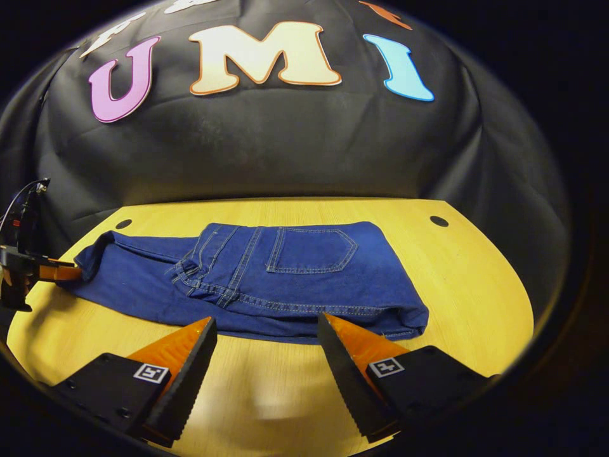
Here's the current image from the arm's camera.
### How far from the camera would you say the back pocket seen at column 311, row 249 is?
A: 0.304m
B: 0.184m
A

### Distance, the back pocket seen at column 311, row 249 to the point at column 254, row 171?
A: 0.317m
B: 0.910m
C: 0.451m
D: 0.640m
A

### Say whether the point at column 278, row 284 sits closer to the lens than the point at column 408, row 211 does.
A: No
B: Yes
B

